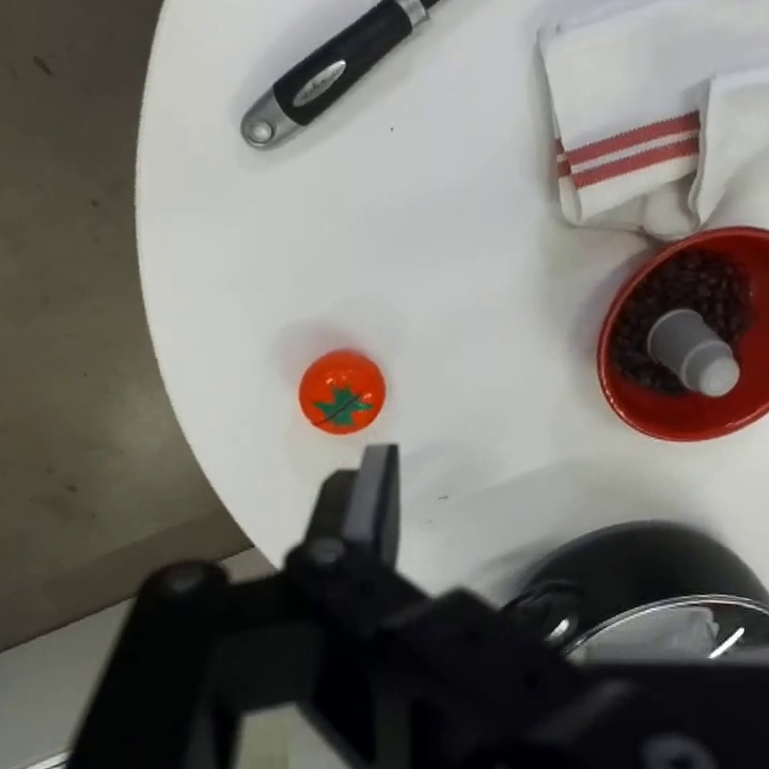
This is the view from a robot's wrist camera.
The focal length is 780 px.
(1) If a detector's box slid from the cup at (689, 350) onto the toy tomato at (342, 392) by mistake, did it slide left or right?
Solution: left
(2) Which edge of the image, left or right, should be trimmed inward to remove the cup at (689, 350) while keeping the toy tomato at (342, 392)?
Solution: right
